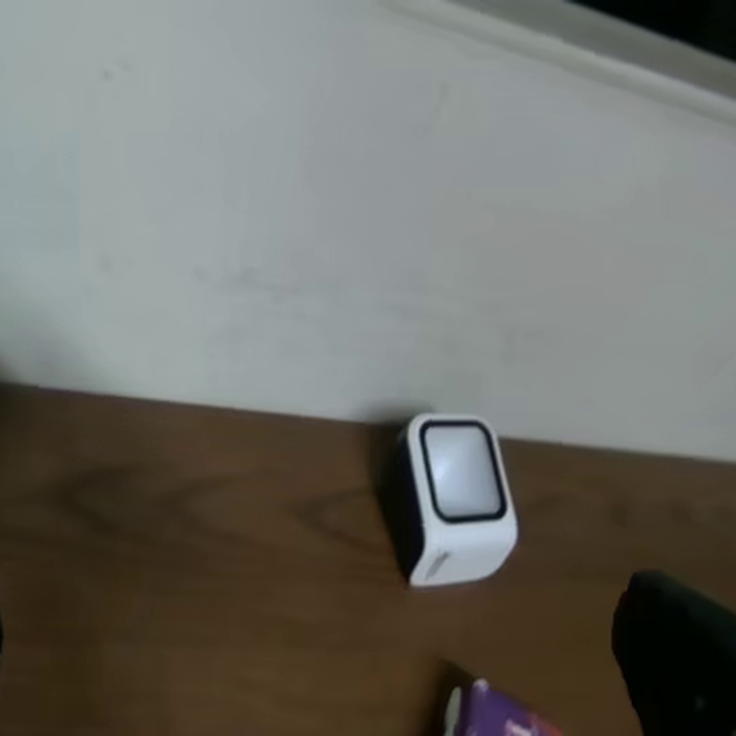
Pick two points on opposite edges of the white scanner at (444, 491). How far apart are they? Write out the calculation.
True size ≈ 13.9 cm
Opposite edges: (426, 416), (467, 580)
Size in the image = √((467 - 426)² + (580 - 416)²) = 169 px
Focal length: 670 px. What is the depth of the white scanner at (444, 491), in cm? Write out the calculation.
Depth = focal length · true size / size in the image = 670 · 13.9 / 169 = 55.1 cm
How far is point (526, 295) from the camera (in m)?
0.545
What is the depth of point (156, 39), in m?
0.368
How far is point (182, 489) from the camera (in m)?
0.534
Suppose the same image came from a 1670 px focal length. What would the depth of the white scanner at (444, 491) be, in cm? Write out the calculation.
Depth = focal length · true size / size in the image = 1670 · 13.9 / 169 = 137.4 cm
